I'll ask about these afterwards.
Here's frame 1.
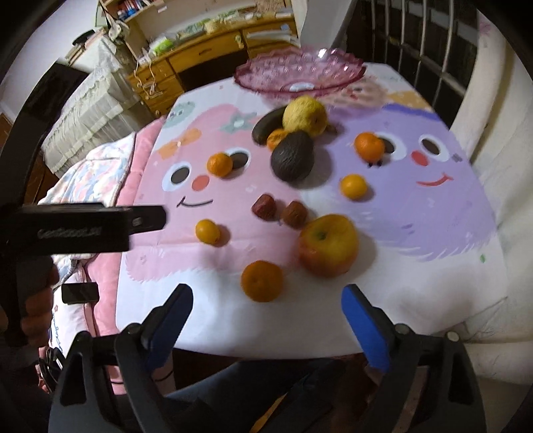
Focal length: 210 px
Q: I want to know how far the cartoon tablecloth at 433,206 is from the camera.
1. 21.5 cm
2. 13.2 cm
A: 1
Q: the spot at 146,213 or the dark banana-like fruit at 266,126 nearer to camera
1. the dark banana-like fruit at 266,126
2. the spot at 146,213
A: 2
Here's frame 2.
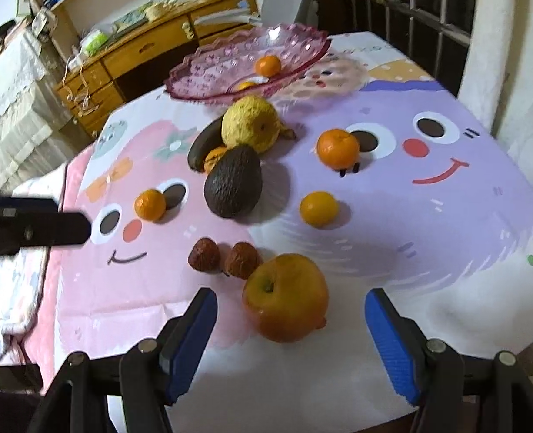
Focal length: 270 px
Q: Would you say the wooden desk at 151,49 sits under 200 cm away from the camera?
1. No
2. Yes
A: 2
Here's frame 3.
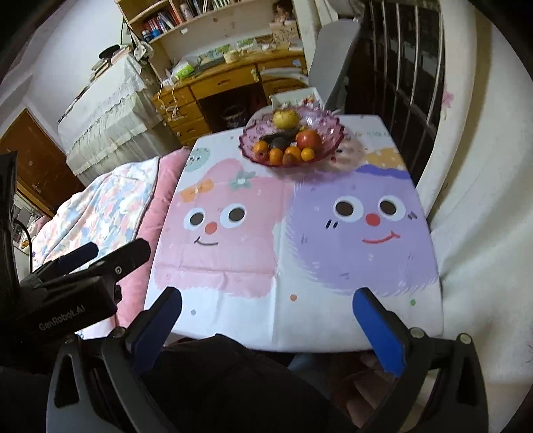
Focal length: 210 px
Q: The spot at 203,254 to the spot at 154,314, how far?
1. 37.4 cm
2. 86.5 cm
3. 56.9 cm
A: 1
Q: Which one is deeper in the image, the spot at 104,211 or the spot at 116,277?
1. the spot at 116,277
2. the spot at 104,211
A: 2
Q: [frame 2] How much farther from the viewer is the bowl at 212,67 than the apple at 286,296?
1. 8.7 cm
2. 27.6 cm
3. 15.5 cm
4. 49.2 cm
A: 2
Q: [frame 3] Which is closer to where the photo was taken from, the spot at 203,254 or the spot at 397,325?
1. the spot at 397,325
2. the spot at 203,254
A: 1
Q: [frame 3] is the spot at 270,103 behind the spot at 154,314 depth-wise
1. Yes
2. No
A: 1
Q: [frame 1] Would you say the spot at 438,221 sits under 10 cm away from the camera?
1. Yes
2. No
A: 2
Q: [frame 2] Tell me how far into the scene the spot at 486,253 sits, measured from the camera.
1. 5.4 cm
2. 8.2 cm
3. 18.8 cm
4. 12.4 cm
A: 3
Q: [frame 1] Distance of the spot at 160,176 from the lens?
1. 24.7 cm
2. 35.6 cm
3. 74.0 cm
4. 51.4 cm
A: 2
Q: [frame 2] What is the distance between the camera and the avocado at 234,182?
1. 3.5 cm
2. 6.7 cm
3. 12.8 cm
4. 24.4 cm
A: 4
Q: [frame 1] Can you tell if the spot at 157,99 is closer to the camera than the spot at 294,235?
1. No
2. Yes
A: 1
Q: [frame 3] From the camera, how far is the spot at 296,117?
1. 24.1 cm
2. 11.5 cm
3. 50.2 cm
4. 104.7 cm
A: 3
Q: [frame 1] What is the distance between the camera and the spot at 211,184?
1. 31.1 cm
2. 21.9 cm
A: 1
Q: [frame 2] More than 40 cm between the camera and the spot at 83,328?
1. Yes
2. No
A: 2
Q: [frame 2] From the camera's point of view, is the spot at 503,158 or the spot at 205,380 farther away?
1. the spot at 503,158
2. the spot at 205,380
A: 1
